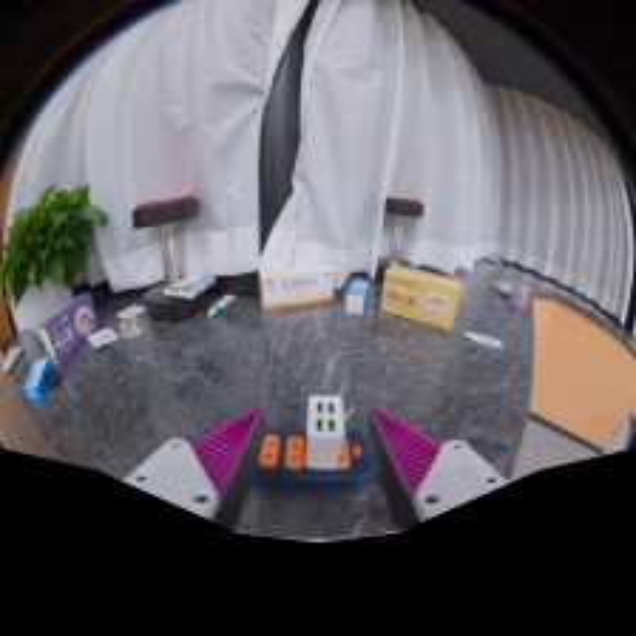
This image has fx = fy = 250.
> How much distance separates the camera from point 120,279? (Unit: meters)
0.523
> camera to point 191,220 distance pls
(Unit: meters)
0.515
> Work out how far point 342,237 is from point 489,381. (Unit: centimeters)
45.4
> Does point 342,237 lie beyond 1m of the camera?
no
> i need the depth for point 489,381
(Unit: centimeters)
33.7
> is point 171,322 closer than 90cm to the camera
yes
